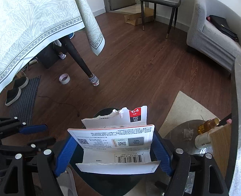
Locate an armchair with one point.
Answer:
(216, 31)

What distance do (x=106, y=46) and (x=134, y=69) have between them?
0.415 meters

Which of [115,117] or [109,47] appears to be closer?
[115,117]

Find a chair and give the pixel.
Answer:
[160, 2]

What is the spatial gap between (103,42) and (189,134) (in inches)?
21.13

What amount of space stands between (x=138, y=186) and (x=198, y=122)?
0.414m

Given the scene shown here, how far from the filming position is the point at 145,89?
0.694 metres

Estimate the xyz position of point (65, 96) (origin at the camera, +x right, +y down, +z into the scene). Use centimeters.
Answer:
(-38.4, -1.1, 70.9)

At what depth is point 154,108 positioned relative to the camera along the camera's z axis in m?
0.621

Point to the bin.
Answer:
(110, 183)

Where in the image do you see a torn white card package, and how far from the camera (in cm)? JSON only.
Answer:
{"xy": [117, 140], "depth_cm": 9.5}

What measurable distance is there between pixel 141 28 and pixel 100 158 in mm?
1397

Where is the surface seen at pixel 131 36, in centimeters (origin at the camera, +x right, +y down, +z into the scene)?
(11.8, -64.3, 103.7)

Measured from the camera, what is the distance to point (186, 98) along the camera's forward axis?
0.634 m

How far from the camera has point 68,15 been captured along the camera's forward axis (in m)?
0.258

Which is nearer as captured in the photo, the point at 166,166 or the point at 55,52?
the point at 166,166

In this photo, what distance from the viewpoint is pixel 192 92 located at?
0.654 meters

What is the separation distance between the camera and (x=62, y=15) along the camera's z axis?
0.802 feet

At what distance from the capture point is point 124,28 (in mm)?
1159

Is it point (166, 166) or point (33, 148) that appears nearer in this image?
point (166, 166)

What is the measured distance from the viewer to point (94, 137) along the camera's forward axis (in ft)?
0.315
